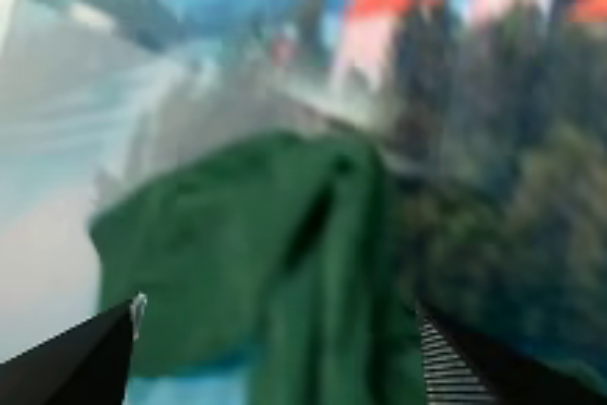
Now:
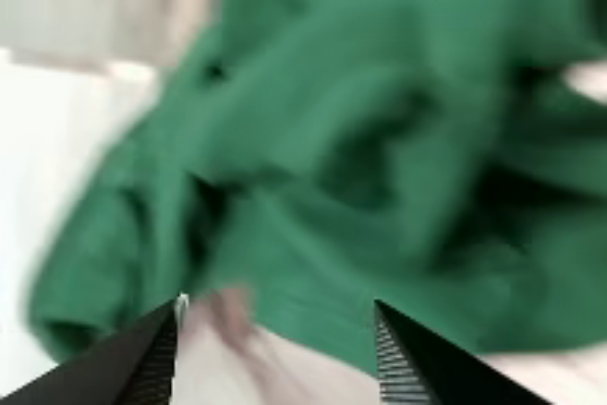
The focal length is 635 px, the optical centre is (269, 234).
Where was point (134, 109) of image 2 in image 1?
[225, 136]
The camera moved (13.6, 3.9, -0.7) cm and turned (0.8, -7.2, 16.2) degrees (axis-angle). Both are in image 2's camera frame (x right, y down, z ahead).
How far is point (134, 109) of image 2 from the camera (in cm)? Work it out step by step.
Match in image 1: (225, 136)
Lens distortion: small
Corrected for the turn = (225, 136) rotated by (-0.8, 7.2, -16.2) degrees = (280, 150)
Parallax in x = 280 − 134 = 146 px
Pixels from centre = 280 − 269 = 11 px
Depth = (focal length × move right − pixels from centre × move ahead) ÷ parallax = (635 × 13.6 − 11 × (-0.7)) ÷ 146 = (8636 − (-7.7)) ÷ 146 = 8643.7 ÷ 146 = 59.2 cm
